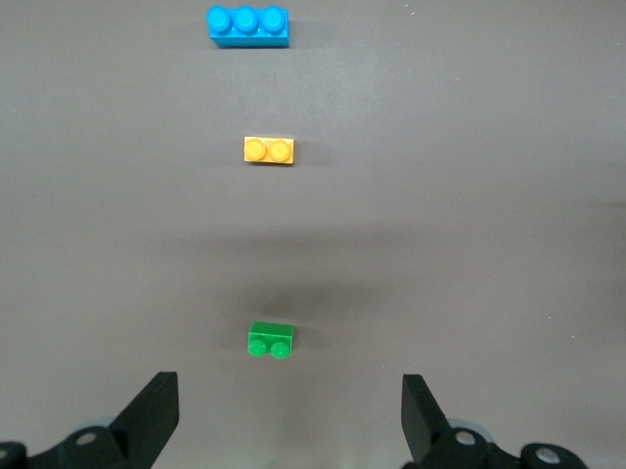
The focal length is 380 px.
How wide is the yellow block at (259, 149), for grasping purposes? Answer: 0.031 meters.
